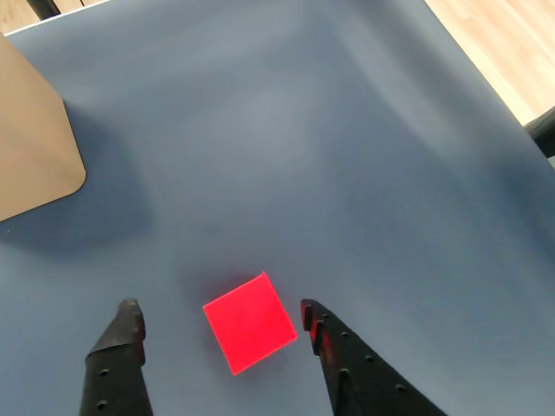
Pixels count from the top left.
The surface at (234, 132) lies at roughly 23.5 cm from the camera.
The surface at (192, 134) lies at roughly 23.2 cm from the camera.
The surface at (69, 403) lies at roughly 18.4 cm from the camera.
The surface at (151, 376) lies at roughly 19.2 cm from the camera.
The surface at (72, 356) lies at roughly 19.1 cm from the camera.
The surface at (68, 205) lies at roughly 21.5 cm from the camera.
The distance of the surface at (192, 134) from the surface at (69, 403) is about 13.6 cm.
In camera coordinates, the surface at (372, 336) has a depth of 20.6 cm.
